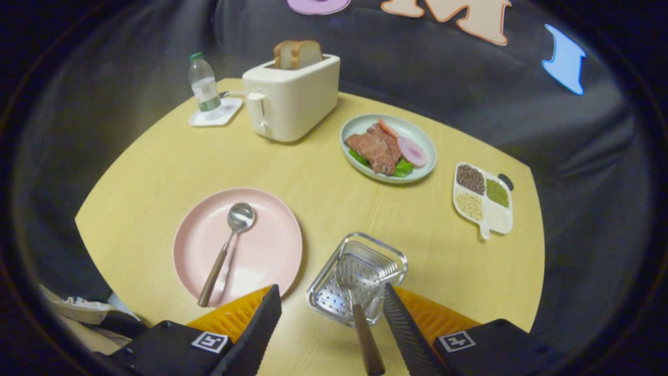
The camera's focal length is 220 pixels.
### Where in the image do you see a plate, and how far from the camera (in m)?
column 261, row 249, 0.292 m

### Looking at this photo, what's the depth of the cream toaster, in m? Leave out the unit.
0.335

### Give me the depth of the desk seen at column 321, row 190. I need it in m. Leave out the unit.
0.369

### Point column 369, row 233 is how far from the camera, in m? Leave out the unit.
0.324

